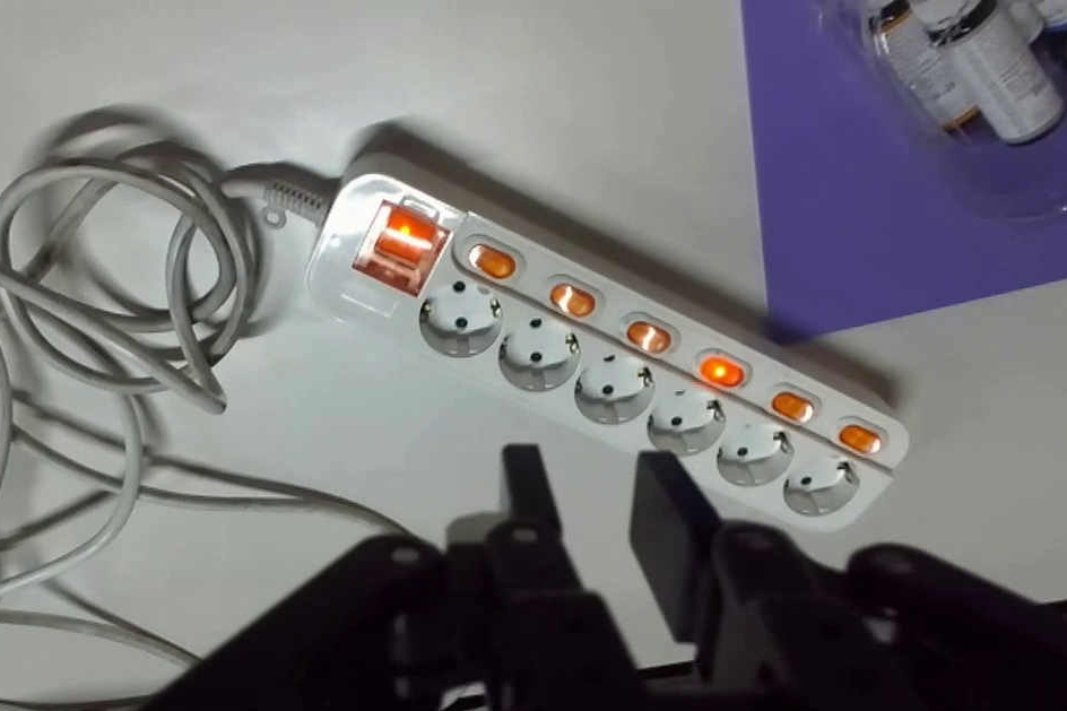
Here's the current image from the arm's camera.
Measured across, the white power strip at x=587, y=343 comes to 79 mm.
Physically, the white power strip at x=587, y=343 is about 312 mm in length.
